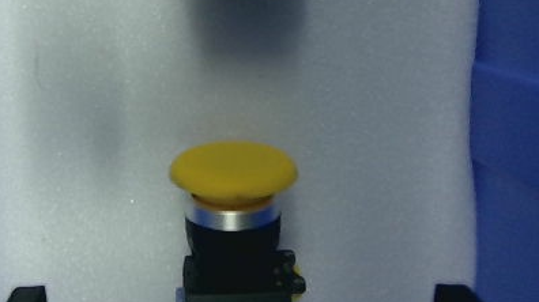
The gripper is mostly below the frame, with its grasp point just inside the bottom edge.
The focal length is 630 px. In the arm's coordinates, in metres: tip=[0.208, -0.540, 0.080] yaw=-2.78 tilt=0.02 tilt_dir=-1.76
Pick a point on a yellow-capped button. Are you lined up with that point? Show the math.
Yellow-capped button: pixel (234, 174)
Where the gripper would land: (238, 257)
Offset right in the image: about 0.000 m
Offset up in the image: about 0.022 m
Image right, in the arm's axes = (cos(yaw), sin(yaw)) = (cos(-2.78), sin(-2.78)) = (-0.935, -0.354)
Image up, in the arm's axes = (-sin(yaw), cos(yaw)) = (0.354, -0.935)
Move = offset right * image right + offset up * image up = 0.000 * (-0.935, -0.354) + 0.022 * (0.354, -0.935) = (0.008, -0.021) m
New position = tip + move = (0.208, -0.540) + (0.008, -0.021) = (0.216, -0.561) m
Length of the move = sqrt(0.008^2 + (-0.021)^2) = 0.022 m
Lined up (within 0.02 m)? 0.022 >= 0.02, so no
